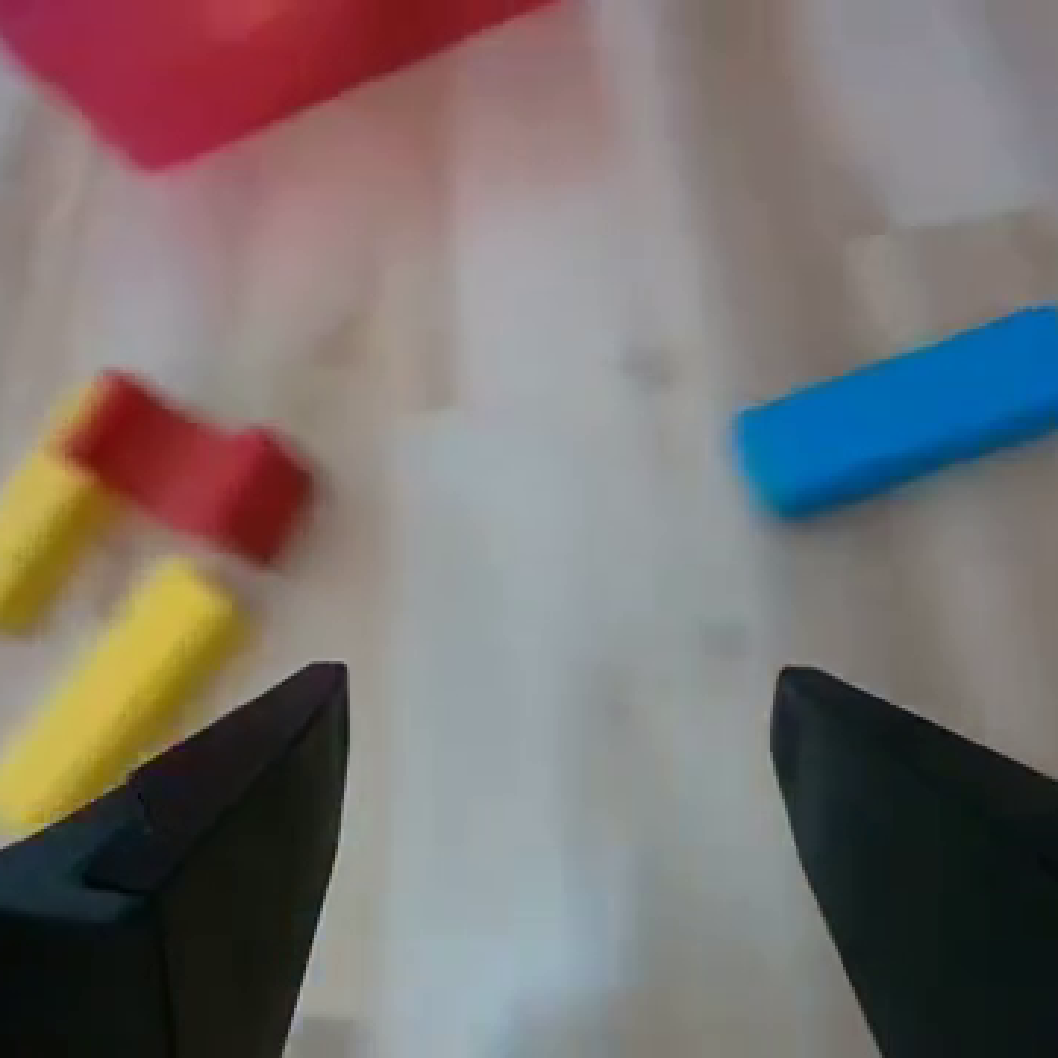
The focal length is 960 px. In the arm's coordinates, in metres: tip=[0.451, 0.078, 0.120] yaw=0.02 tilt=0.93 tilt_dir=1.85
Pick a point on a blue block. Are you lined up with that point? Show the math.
Blue block: at (980, 392)
Going straight down, the gripper lands at: (694, 879)
Offset right in the image ~ 0.076 m
Offset up in the image ~ 0.094 m
Image right, in the arm's axes = (cos(yaw), sin(yaw)) = (cos(0.02), sin(0.02)) = (1.000, 0.020)
Image up, in the arm's axes = (-sin(yaw), cos(yaw)) = (-0.020, 1.000)
Move = offset right * image right + offset up * image up = 0.076 * (1.000, 0.020) + 0.094 * (-0.020, 1.000) = (0.074, 0.096) m
Goal = tip + move = (0.451, 0.078) + (0.074, 0.096) = (0.525, 0.174) m
Distance to move = sqrt(0.074**2 + 0.096**2) = 0.121 m
Lined up (within 0.02 m)? 0.121 >= 0.02, so no
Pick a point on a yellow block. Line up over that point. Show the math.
Yellow block: at (168, 642)
Going straight down, the gripper lands at: (694, 879)
Offset right in the image ~ -0.119 m
Offset up in the image ~ 0.060 m
Image right, in the arm's axes = (cos(yaw), sin(yaw)) = (cos(0.02), sin(0.02)) = (1.000, 0.020)
Image up, in the arm's axes = (-sin(yaw), cos(yaw)) = (-0.020, 1.000)
Move = offset right * image right + offset up * image up = -0.119 * (1.000, 0.020) + 0.060 * (-0.020, 1.000) = (-0.120, 0.058) m
Goal = tip + move = (0.451, 0.078) + (-0.120, 0.058) = (0.331, 0.136) m
Distance to move = sqrt((-0.120)**2 + 0.058**2) = 0.133 m
Already lined up (within 0.02 m)? 0.133 >= 0.02, so no
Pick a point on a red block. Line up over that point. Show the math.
Red block: at (216, 483)
Going straight down, the gripper lands at: (694, 879)
Offset right in the image ~ -0.108 m
Offset up in the image ~ 0.102 m
Image right, in the arm's axes = (cos(yaw), sin(yaw)) = (cos(0.02), sin(0.02)) = (1.000, 0.020)
Image up, in the arm's axes = (-sin(yaw), cos(yaw)) = (-0.020, 1.000)
Move = offset right * image right + offset up * image up = -0.108 * (1.000, 0.020) + 0.102 * (-0.020, 1.000) = (-0.110, 0.100) m
Goal = tip + move = (0.451, 0.078) + (-0.110, 0.100) = (0.341, 0.178) m
Distance to move = sqrt((-0.110)**2 + 0.100**2) = 0.149 m
Already lined up (within 0.02 m)? 0.149 >= 0.02, so no
